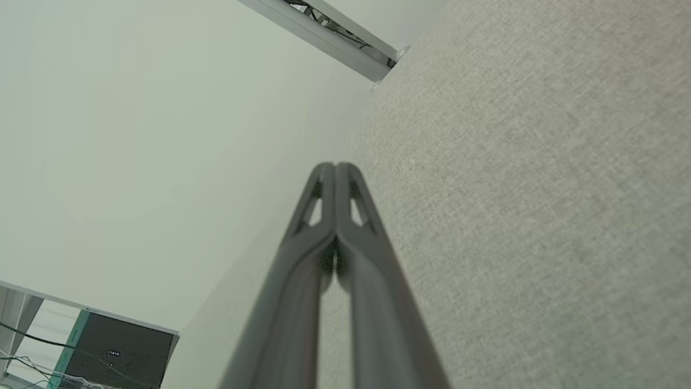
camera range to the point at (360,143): 0.366 m
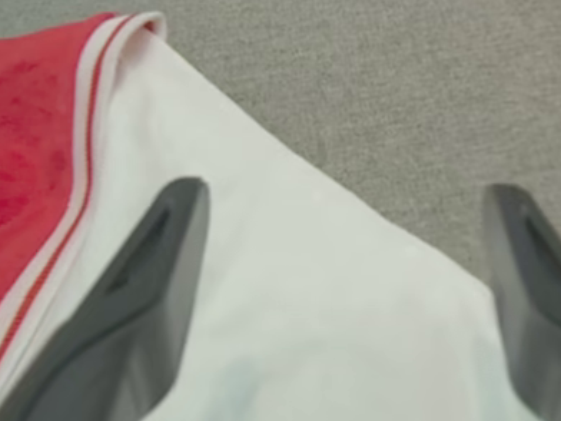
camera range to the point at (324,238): 0.151 m
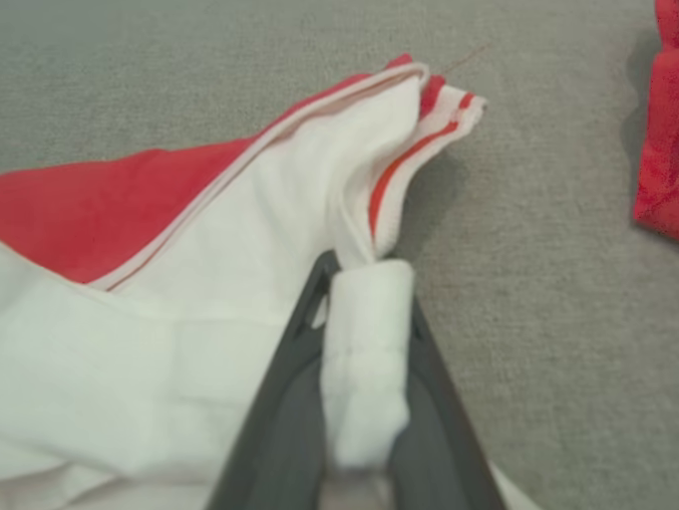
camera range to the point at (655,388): 0.116 m
